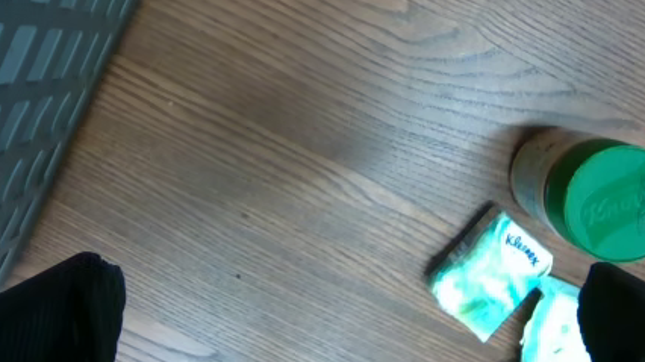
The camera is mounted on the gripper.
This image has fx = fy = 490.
[request] Determine the axial distance between the fingertips and the jar @ (594,185). Use cm. A rough figure will do.
[reply] 15
[request] hmm, the jar @ (594,185)... left of my hand or right?
[reply] right
